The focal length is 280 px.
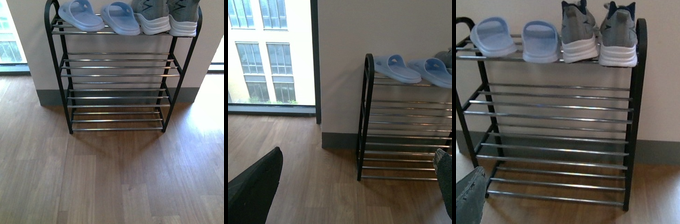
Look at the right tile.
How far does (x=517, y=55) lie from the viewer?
783 millimetres

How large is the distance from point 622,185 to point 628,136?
0.186 meters

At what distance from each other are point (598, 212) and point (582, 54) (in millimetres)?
528

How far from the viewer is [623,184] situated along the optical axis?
975 mm

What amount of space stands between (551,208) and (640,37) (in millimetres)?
612

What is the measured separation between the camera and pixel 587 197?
3.073ft

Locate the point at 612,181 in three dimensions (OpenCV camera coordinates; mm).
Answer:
(162, 252, 995)

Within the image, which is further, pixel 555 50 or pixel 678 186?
pixel 678 186

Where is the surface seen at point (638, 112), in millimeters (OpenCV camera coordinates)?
(174, 2, 672)

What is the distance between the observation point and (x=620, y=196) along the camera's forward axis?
935mm

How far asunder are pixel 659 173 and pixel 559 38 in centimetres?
65.0

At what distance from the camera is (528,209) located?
2.975 ft

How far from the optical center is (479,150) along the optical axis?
991mm

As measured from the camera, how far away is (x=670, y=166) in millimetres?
1046

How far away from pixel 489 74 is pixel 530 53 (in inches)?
12.19

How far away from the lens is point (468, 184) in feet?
0.285

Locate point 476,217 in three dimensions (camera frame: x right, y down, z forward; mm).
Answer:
(-30, 35, 91)

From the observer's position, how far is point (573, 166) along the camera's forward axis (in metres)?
1.056
